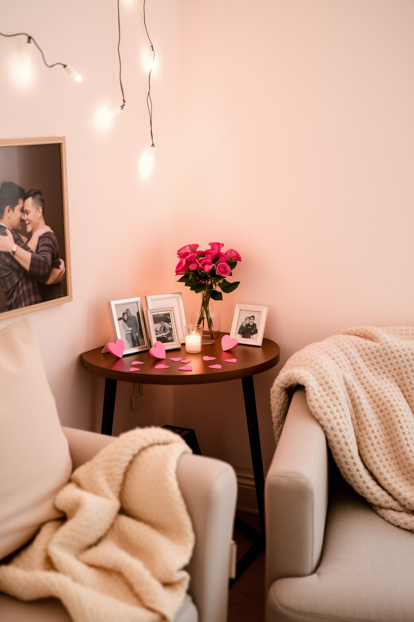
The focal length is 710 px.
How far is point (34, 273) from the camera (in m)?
1.66
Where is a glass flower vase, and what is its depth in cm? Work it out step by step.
Position in the image: (208, 318)
Endpoints: (205, 291), (210, 343)
Size in pixels = sqrt((210 - 205)^2 + (343 - 291)^2) = 52 px
Actual size: about 15.1 cm
Distance = focal length * actual size / size in pixels = 710 * 15.1 / 52 = 206.2 cm
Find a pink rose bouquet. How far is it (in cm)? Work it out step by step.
Position in the image: (208, 278)
Endpoints: (209, 243), (210, 342)
Size in pixels = sqrt((210 - 209)^2 + (342 - 243)^2) = 99 px
Actual size: about 28.0 cm
Distance = focal length * actual size / size in pixels = 710 * 28.0 / 99 = 200.8 cm
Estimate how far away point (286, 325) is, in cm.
209.1
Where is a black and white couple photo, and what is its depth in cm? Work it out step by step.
Position in the image: (130, 325)
Endpoints: (124, 304), (135, 347)
Size in pixels = sqrt((135 - 124)^2 + (347 - 304)^2) = 44 px
Actual size: about 12.0 cm
Distance = focal length * actual size / size in pixels = 710 * 12.0 / 44 = 193.6 cm
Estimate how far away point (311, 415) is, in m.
1.56
